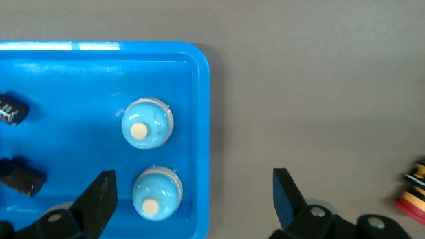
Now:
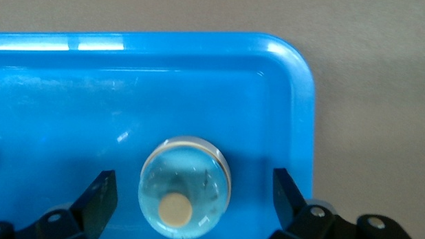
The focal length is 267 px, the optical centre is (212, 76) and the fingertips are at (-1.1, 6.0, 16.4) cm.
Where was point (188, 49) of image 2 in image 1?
[146, 50]
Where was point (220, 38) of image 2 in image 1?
[162, 45]
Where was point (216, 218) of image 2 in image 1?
[162, 138]
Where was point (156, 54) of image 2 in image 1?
[129, 53]
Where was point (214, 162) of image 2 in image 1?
[161, 109]
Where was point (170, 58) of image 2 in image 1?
[138, 55]
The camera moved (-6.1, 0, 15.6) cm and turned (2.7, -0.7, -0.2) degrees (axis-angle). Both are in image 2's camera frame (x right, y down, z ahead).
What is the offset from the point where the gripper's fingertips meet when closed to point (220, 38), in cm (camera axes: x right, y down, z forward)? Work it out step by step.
Match in image 1: (162, 45)
Lens distortion: small
With the camera's turn undone = (162, 45) rotated by (-2.7, 0.7, 0.2) degrees = (166, 58)
Shift in x = 166 − 220 = -54 px
Pixels from centre = 166 − 212 = -46 px
Depth = (focal length × move right − pixels from centre × move ahead) / shift = (267 × (-6.1) − (-46) × 15.6) / (-54) = (-1628.7 − (-717.6)) / (-54) = -911.1 / (-54) = 16.9 cm
Right of the camera = (x − centre x) × depth / focal length = (220 − 212) × 16.9 / 267 = 0.5 cm
Down from the camera = (y − centre y) × depth / focal length = (38 − 76) × 16.9 / 267 = -2.4 cm
From the fingertips = (right, down, depth) − fingertips = (0.5, -2.4, 16.9) − (-1.1, 6.0, 16.4) = (1.6, -8.4, 0.5) cm
Between the fingers? no
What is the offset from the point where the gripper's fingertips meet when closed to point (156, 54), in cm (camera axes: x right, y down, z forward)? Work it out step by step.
Match in image 1: (129, 53)
Lens distortion: small
With the camera's turn undone = (129, 53) rotated by (-2.7, 0.7, 0.2) degrees = (133, 65)
Shift in x = 133 − 156 = -23 px
Pixels from centre = 133 − 212 = -79 px
Depth = (focal length × move right − pixels from centre × move ahead) / shift = (267 × (-6.1) − (-79) × 15.6) / (-23) = (-1628.7 − (-1232.4)) / (-23) = -396.3 / (-23) = 17.2 cm
Right of the camera = (x − centre x) × depth / focal length = (156 − 212) × 17.2 / 267 = -3.6 cm
Down from the camera = (y − centre y) × depth / focal length = (54 − 76) × 17.2 / 267 = -1.4 cm
From the fingertips = (right, down, depth) − fingertips = (-3.6, -1.4, 17.2) − (-1.1, 6.0, 16.4) = (-2.5, -7.4, 0.8) cm
Between the fingers? no
